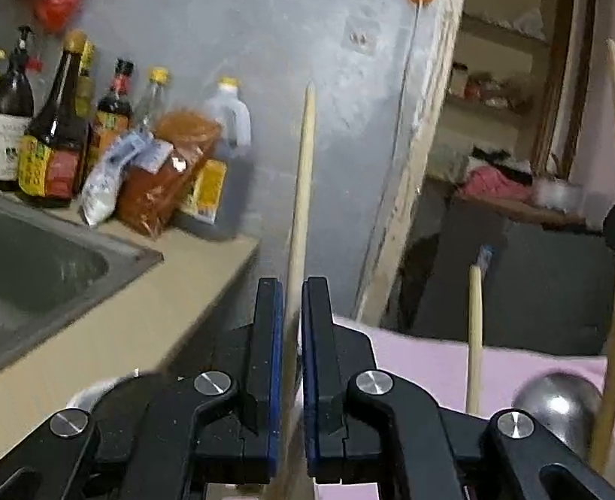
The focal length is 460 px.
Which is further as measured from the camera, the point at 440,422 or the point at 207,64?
the point at 207,64

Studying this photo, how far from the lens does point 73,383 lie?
0.284m

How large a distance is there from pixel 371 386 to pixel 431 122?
2.480 feet

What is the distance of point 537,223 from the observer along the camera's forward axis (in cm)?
115.4

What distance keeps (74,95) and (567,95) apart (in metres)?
2.017

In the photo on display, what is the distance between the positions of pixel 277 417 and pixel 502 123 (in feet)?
7.321

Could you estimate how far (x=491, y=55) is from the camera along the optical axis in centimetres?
195.7

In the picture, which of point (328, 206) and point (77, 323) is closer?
point (77, 323)

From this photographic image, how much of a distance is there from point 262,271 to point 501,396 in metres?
0.502

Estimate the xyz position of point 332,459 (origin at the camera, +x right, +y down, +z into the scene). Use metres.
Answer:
(0.004, 0.034, 0.069)

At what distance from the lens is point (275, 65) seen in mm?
739

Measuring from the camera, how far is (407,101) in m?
0.747

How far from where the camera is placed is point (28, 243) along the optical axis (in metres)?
0.548

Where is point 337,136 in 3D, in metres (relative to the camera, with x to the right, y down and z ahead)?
(0.051, -0.191, 0.764)

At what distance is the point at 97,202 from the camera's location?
614 mm

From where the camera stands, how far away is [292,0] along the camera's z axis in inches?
27.95
